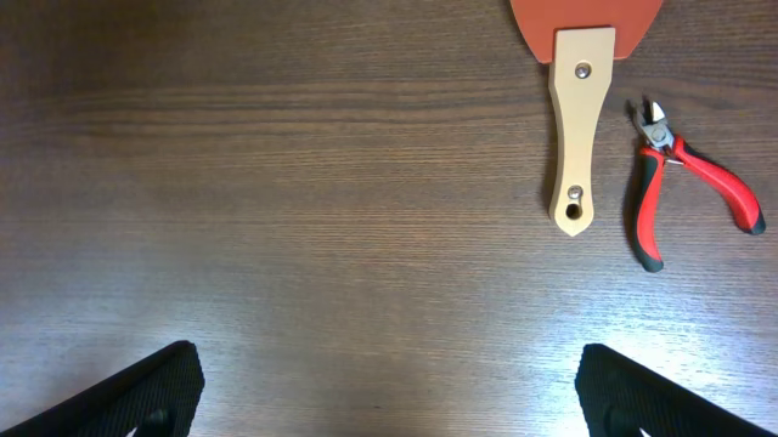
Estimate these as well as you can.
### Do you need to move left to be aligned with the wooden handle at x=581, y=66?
no

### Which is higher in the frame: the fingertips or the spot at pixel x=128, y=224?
the spot at pixel x=128, y=224

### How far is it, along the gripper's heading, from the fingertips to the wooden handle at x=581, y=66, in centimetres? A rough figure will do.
19 cm

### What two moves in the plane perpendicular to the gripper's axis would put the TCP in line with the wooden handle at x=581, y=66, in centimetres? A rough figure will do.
right: 12 cm, up: 6 cm

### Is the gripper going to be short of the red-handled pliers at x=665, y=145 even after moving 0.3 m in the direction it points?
no

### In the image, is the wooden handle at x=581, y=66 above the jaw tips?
yes

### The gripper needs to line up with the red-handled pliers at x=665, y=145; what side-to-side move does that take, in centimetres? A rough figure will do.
right: 18 cm

